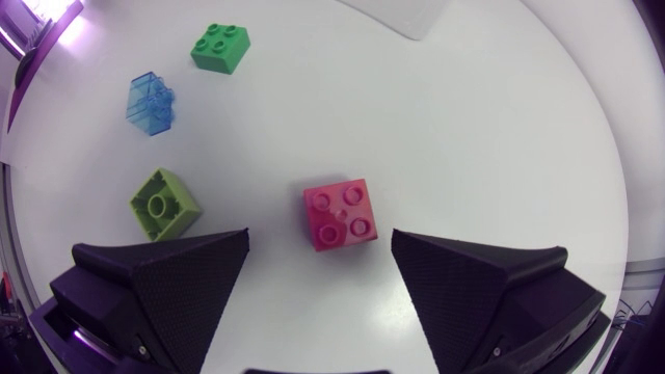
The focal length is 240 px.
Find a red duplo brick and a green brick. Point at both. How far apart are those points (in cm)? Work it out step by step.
Red duplo brick: pixel (340, 217), depth ≈ 11.4 cm
Green brick: pixel (222, 45), depth ≈ 13.3 cm
Difference in the image plane ≈ 13.4 cm
Depth difference = 13.3 − 11.4 = 1.9 cm
Distance = √(difference in the image plane² + depth difference²) = √(13.4² + 1.9²) = 13.5 cm
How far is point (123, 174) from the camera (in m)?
0.129
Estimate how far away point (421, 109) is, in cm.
15.1
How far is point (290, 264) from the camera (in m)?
0.125
